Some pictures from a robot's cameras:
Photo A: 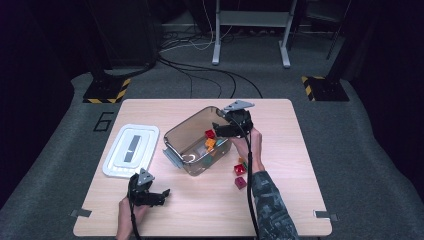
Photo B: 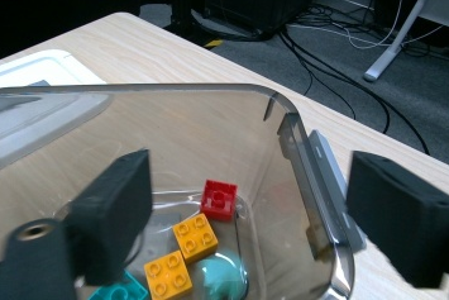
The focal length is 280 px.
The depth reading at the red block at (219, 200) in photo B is 269 millimeters.
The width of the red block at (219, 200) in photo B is 31 millimeters.
